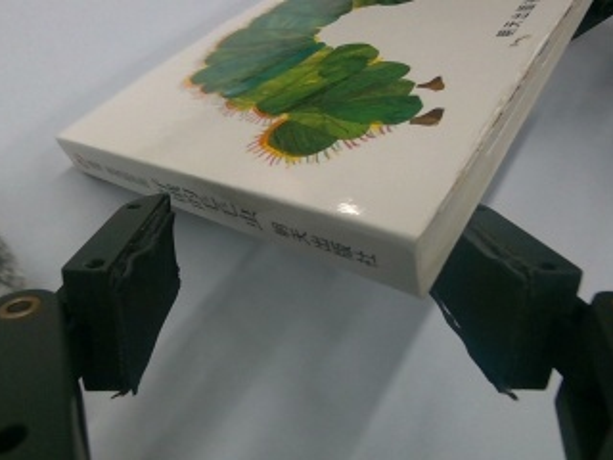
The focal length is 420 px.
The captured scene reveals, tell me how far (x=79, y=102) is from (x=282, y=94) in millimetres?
95

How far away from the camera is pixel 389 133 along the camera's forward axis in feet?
0.298

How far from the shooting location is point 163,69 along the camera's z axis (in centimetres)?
15.8

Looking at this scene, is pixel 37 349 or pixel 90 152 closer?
pixel 37 349

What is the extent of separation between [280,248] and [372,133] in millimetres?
69

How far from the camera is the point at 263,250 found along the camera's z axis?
0.486 ft

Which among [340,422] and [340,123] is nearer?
[340,123]

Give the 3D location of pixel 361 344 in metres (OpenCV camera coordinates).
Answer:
(0.018, 0.038, 0.141)

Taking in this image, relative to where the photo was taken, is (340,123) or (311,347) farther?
(311,347)

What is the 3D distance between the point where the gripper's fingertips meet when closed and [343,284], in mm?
39

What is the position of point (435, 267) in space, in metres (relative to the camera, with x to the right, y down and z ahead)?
(0.024, 0.007, 0.080)

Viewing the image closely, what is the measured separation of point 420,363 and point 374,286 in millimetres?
30

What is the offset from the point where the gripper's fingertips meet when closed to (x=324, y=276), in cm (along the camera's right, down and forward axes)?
(0.5, 0.9, 3.5)

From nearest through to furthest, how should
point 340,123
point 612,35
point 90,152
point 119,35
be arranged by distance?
1. point 340,123
2. point 90,152
3. point 119,35
4. point 612,35

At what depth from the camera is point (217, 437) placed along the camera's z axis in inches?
4.64

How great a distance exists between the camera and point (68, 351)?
2.37 inches

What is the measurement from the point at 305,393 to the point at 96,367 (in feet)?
0.239

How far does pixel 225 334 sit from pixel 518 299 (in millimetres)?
87

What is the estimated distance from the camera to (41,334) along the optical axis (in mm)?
61

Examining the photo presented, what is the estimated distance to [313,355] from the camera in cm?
13.5

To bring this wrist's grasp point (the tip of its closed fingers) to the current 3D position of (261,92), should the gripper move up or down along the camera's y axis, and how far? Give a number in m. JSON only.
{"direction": "up", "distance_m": 0.047}

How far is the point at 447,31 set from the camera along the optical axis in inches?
4.84

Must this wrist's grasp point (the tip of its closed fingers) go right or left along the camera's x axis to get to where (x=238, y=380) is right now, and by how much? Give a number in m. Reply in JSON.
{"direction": "left", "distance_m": 0.022}

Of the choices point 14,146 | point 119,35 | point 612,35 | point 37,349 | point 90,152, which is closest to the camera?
point 37,349

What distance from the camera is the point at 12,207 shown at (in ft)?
0.437

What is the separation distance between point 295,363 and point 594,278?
12.9 cm

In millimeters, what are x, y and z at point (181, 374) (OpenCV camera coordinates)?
(-38, 44, 123)
